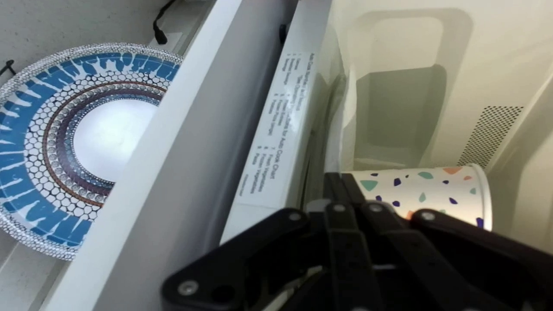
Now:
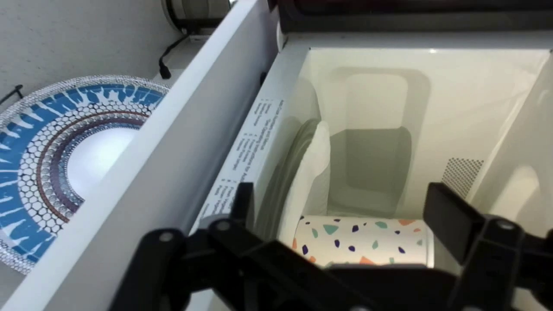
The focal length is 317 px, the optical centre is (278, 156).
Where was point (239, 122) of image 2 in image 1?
[263, 81]
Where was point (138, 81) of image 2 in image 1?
[135, 48]
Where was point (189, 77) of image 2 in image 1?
[209, 31]
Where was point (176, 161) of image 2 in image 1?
[208, 129]
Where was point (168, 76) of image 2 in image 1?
[164, 41]
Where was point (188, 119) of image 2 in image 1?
[215, 81]
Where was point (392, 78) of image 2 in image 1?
[427, 21]
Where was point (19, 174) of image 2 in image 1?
[25, 155]
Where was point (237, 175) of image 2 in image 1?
[274, 141]
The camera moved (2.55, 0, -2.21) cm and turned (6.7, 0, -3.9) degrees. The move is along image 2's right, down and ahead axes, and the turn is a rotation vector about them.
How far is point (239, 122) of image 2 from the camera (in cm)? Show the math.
Same point in image 1: (263, 81)
Lens distortion: small
Without the rotation = (263, 81) rotated by (-6.7, 0, 3.9) degrees = (267, 118)
Disparity in x = 267 - 239 = 28 px
Pixels from centre = 267 - 278 = -11 px
Depth = (focal length * move right - pixels from centre * move ahead) / disparity = (317 * 2.55 - (-11) * (-2.21)) / 28 = (808.35 - 24.31) / 28 = 784.04 / 28 = 28.0 cm
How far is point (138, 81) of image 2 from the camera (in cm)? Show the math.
Same point in image 1: (135, 48)
Lens distortion: small
Without the rotation = (135, 48) rotated by (-6.7, 0, 3.9) degrees = (146, 79)
Disparity in x = 146 - 138 = 8 px, too small to triangulate
Depth by eye ≈ 68.2 cm
